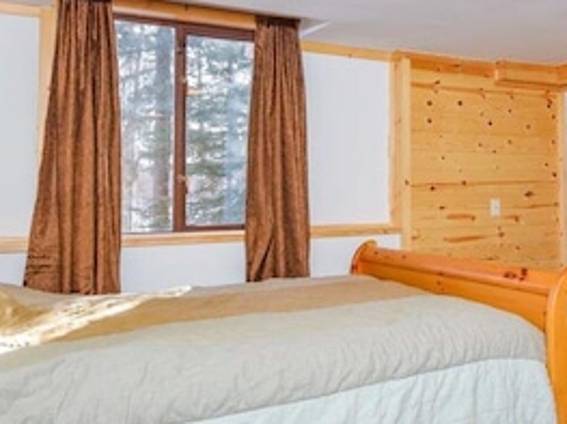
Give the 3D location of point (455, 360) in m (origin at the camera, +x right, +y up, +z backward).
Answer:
(0.58, -0.49, -2.16)

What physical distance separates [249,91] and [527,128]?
7.16ft

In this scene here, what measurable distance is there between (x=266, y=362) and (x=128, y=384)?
1.19ft

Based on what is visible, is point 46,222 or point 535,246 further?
point 535,246

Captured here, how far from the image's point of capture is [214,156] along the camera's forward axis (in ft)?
12.8

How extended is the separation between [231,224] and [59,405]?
2.21 m

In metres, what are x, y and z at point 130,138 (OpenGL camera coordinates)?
(-0.78, 0.41, -3.73)

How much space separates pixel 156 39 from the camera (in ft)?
12.3

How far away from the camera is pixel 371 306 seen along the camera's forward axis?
239 centimetres

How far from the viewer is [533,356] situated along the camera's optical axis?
2.23 meters

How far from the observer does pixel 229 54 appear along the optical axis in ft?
12.8

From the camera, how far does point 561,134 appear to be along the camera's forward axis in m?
4.79

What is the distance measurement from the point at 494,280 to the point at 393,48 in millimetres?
2211

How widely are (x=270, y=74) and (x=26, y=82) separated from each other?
1213 mm

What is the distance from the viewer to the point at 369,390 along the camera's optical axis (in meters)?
2.05

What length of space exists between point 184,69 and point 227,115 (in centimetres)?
34

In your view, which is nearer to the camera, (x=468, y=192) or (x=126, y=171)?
(x=126, y=171)

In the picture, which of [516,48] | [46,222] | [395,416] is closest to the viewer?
[395,416]

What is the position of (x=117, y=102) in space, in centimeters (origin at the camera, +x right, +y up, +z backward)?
(-80, 57, -353)

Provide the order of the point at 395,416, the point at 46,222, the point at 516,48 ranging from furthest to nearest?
the point at 516,48 > the point at 46,222 > the point at 395,416

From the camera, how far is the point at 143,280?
12.4ft

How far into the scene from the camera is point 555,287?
7.29 feet

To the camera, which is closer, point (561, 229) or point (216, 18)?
point (216, 18)
